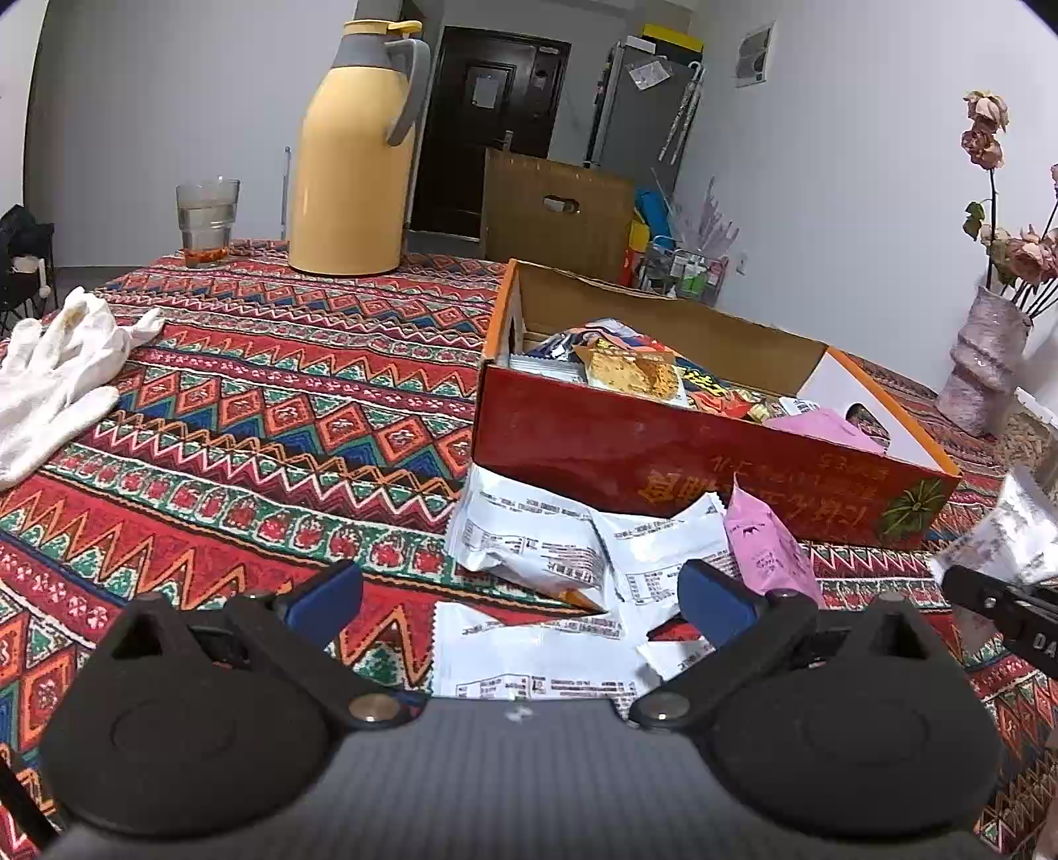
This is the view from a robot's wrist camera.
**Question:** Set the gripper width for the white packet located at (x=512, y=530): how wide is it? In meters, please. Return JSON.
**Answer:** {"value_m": 0.069}

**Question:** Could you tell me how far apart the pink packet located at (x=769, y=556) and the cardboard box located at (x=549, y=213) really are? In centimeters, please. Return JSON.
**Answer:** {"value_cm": 107.9}

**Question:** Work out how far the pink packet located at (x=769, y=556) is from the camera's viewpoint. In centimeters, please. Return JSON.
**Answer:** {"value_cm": 18.2}

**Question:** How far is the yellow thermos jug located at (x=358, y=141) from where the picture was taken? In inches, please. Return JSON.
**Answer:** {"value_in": 17.0}

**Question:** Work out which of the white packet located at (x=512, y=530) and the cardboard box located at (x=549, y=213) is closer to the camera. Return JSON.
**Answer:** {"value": "white packet"}

